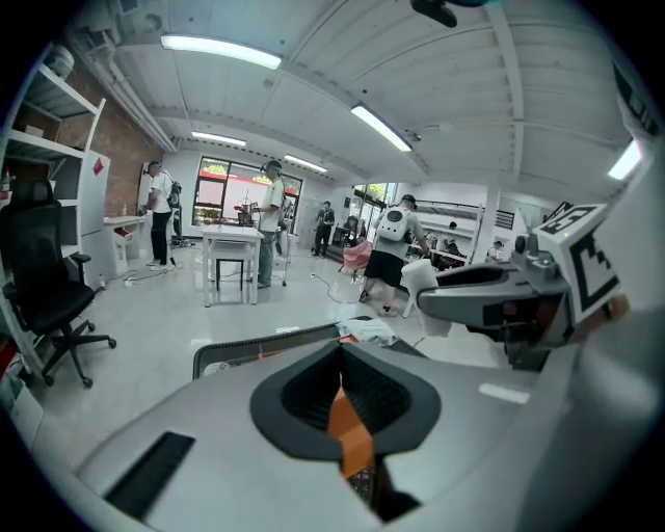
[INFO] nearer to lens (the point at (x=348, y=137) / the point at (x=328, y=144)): The point at (x=348, y=137)
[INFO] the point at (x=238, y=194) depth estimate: 13.8 feet
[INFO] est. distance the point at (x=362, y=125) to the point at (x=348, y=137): 1.8 feet
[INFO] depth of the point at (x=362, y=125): 6.9 feet
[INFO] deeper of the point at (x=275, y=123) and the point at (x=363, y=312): The point at (x=275, y=123)
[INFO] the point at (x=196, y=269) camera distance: 6.7 feet
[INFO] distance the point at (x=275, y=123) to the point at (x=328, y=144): 4.0 feet
